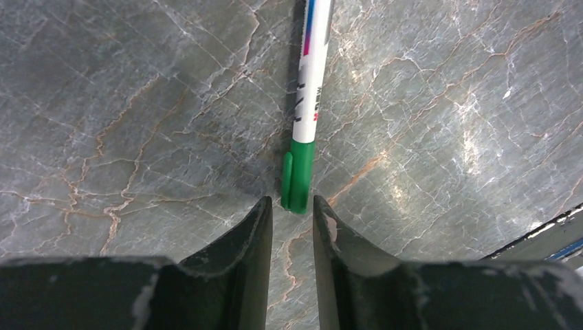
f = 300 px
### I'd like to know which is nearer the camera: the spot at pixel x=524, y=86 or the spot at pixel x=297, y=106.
The spot at pixel x=297, y=106 is in front.

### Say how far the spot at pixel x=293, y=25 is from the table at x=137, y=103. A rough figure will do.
About 3in apart.

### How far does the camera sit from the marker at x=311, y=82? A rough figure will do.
About 5in.

